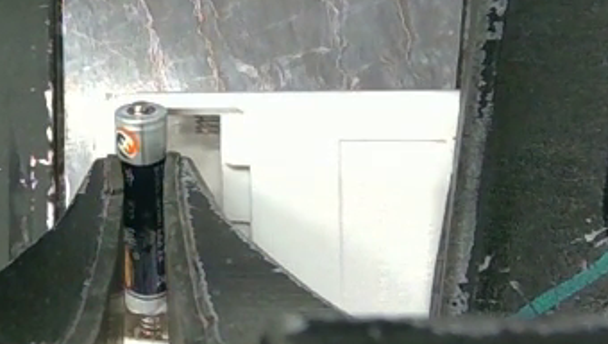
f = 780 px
Depth to pixel (390, 140), please. (Unit: centimeters)

14.0

checking depth order, pixel (433, 249) or pixel (231, 273) nearer the camera?

pixel (231, 273)

Could you estimate how far pixel (349, 11) is from the camera, in centimeters?

36.7

farther from camera: pixel (274, 181) than pixel (92, 253)?

yep

Give me the depth of pixel (244, 249). (Unit: centimeters)

9.8

Find the real distance, not the image one, between pixel (349, 11) and pixel (231, 273). (Unit: centimeters)

29.2

How far off is pixel (92, 253) from pixel (433, 249), in centimeters?

6.7

